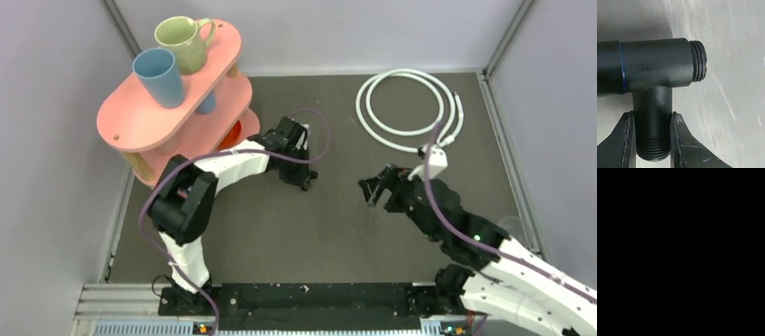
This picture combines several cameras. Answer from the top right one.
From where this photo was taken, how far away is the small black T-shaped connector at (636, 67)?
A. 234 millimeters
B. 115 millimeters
B
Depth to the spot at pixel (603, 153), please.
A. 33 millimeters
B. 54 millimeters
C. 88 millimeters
C
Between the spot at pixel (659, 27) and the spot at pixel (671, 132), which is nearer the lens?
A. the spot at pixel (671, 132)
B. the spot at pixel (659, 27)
A
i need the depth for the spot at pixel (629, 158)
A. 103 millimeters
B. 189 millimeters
A
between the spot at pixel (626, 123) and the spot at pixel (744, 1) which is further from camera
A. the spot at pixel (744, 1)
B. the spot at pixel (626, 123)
A
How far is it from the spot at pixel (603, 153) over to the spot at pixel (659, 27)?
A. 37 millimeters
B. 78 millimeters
B
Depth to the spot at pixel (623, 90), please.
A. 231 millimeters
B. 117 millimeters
B
